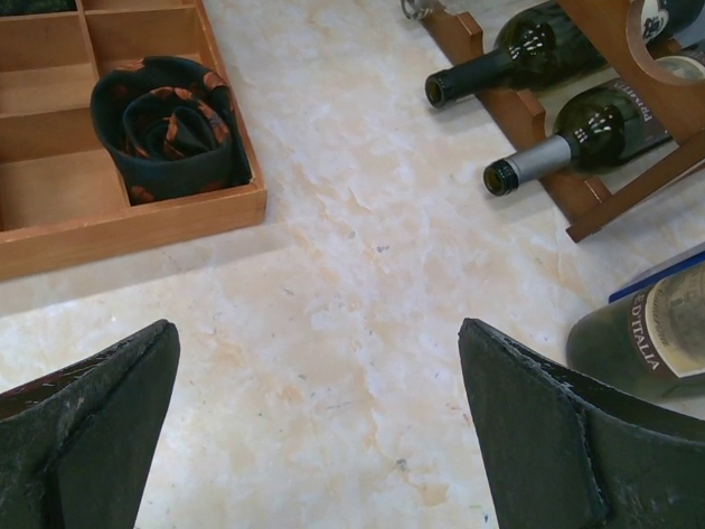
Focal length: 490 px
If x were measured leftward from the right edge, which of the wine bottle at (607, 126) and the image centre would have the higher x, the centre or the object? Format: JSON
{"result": "the centre"}
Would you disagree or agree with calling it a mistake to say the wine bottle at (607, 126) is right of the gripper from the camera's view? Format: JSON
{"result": "disagree"}
